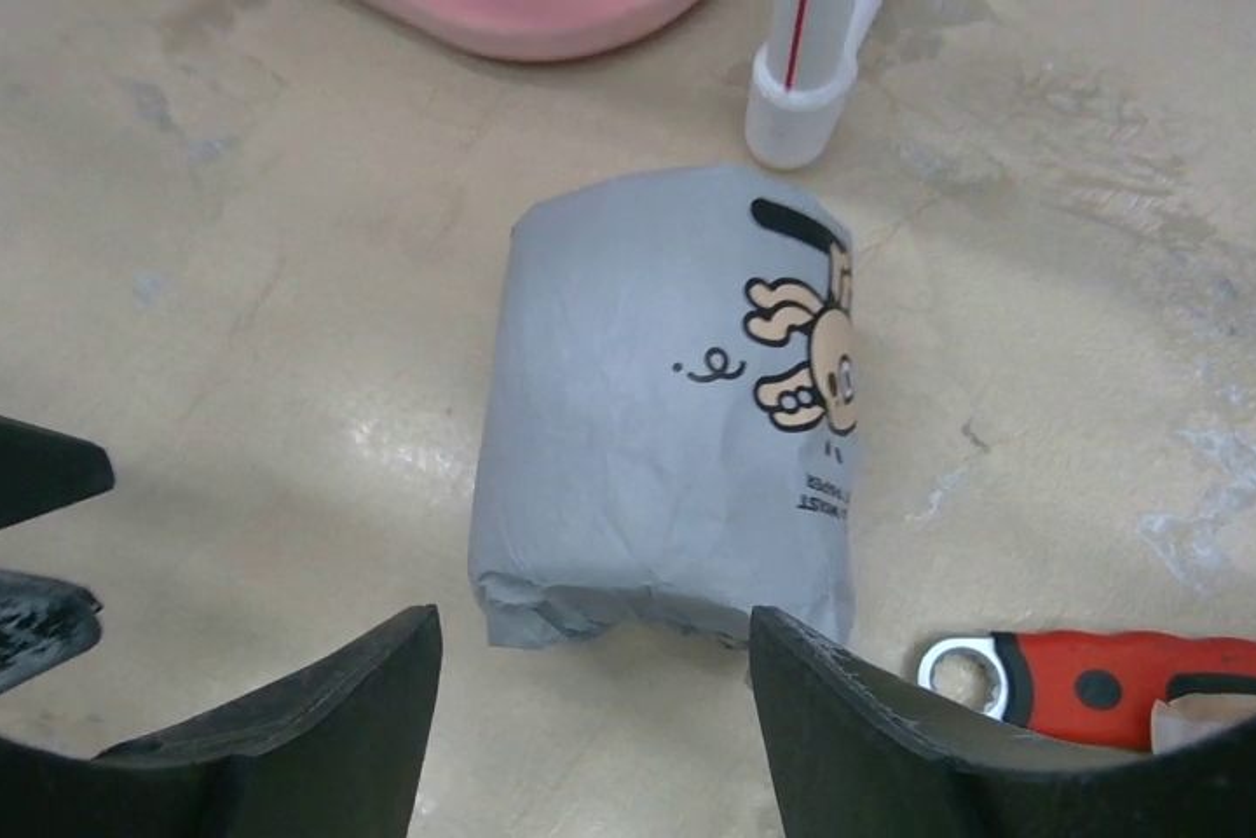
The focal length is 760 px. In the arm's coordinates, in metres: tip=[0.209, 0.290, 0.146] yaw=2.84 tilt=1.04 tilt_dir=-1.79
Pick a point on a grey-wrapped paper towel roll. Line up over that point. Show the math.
Grey-wrapped paper towel roll: at (667, 475)
Spot straight below the gripper: (623, 626)
Offset right in the picture ≈ 0.013 m
Offset up in the picture ≈ 0.035 m
Picture right, in the arm's axes = (cos(yaw), sin(yaw)) = (cos(2.84), sin(2.84)) = (-0.955, 0.297)
Picture up, in the arm's axes = (-sin(yaw), cos(yaw)) = (-0.297, -0.955)
Move = offset right × picture right + offset up × picture up = 0.013 × (-0.955, 0.297) + 0.035 × (-0.297, -0.955) = (-0.023, -0.030) m
Target = tip + move = (0.209, 0.290) + (-0.023, -0.030) = (0.186, 0.260) m
Length of the move = √((-0.023)² + (-0.030)²) = 0.038 m
Lined up already (within 0.02 m)? 0.038 ≥ 0.02, so no
